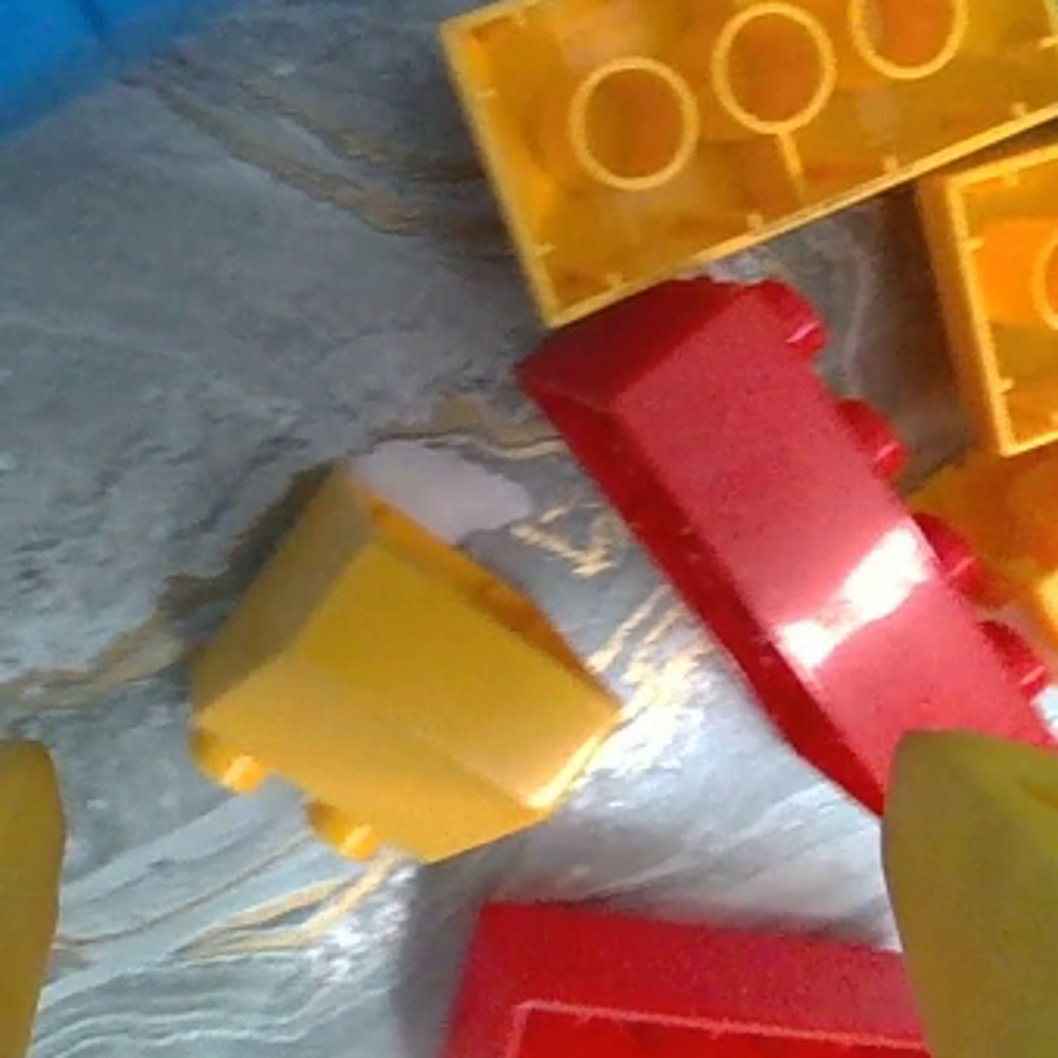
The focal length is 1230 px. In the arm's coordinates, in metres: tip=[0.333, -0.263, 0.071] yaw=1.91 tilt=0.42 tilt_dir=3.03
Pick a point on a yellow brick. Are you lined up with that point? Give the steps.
Yellow brick: at (390, 689)
Spot straight below the gripper: (423, 704)
Offset right in the image ≈ -0.002 m
Offset up in the image ≈ 0.002 m
Image right, in the arm's axes = (cos(yaw), sin(yaw)) = (cos(1.91), sin(1.91)) = (-0.333, 0.943)
Image up, in the arm's axes = (-sin(yaw), cos(yaw)) = (-0.943, -0.333)
Move = offset right * image right + offset up * image up = -0.002 * (-0.333, 0.943) + 0.002 * (-0.943, -0.333) = (-0.001, -0.003) m
Target = tip + move = (0.333, -0.263) + (-0.001, -0.003) = (0.332, -0.266) m
Length of the move = sqrt((-0.001)^2 + (-0.003)^2) = 0.003 m
Lined up (within 0.02 m)? 0.003 < 0.02, so yes
